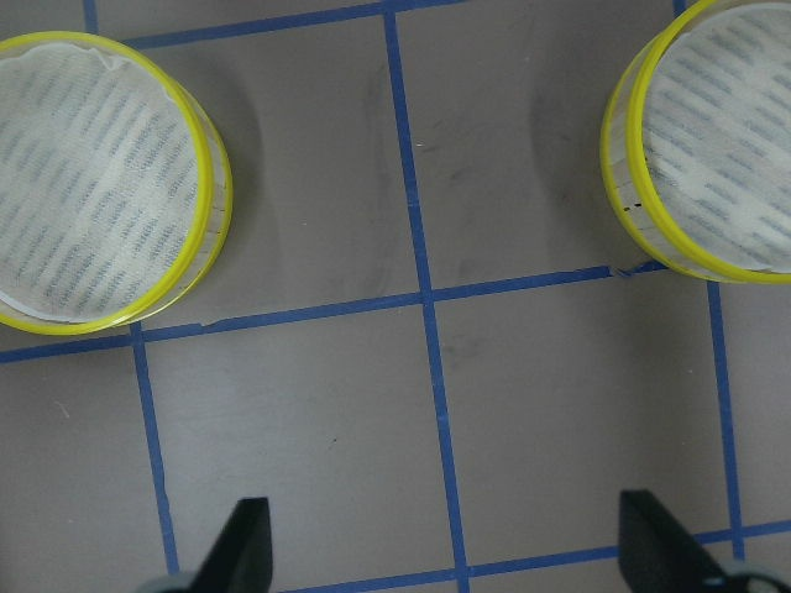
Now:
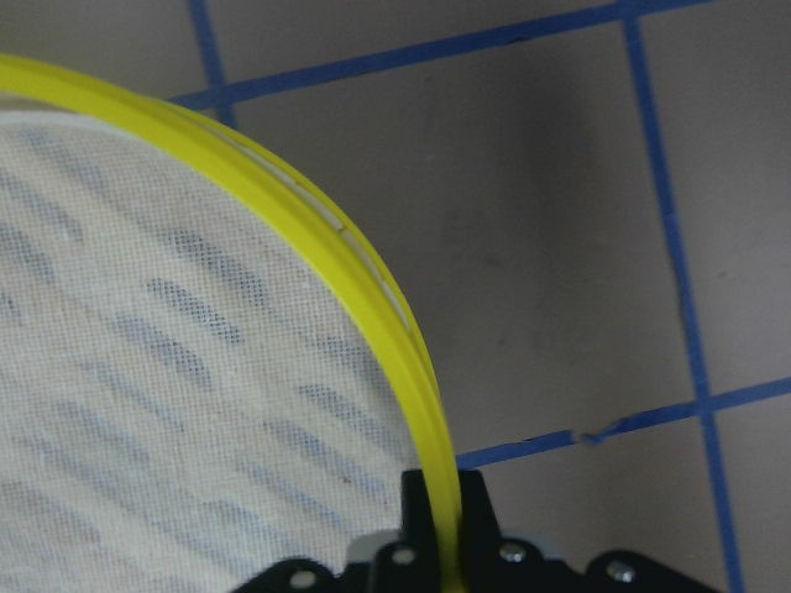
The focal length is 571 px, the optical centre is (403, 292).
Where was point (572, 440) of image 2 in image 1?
[610, 273]
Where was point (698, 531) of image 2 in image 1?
[701, 353]
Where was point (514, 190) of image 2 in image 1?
[583, 87]
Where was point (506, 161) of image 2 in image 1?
[579, 66]
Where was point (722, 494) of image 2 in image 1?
[721, 326]
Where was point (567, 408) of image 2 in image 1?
[610, 249]
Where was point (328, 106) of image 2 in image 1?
[458, 18]
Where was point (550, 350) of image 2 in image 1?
[600, 204]
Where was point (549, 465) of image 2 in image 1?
[593, 290]
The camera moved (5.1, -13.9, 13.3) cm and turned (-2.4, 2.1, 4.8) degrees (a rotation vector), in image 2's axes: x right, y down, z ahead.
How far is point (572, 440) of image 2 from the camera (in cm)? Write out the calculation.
Same point in image 1: (610, 273)
Lens distortion: small
Corrected for the turn = (610, 273) rotated by (2.4, -2.1, -4.8) degrees = (584, 233)
Parallax in y = 233 - 440 = -207 px
Pixels from centre = 233 - 292 = -59 px
Depth = (focal length * move down - pixels from centre * move ahead) / parallax = (571 * (-13.9) - (-59) * 13.3) / (-207) = (-7936.9 - (-784.7)) / (-207) = -7152.2 / (-207) = 34.6 cm
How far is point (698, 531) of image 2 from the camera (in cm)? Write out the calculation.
Same point in image 1: (701, 353)
Lens distortion: small
Corrected for the turn = (701, 353) rotated by (2.4, -2.1, -4.8) degrees = (677, 304)
Parallax in y = 304 - 531 = -227 px
Pixels from centre = 304 - 292 = 12 px
Depth = (focal length * move down - pixels from centre * move ahead) / parallax = (571 * (-13.9) - 12 * 13.3) / (-227) = (-7936.9 - 159.6) / (-227) = -8096.5 / (-227) = 35.7 cm
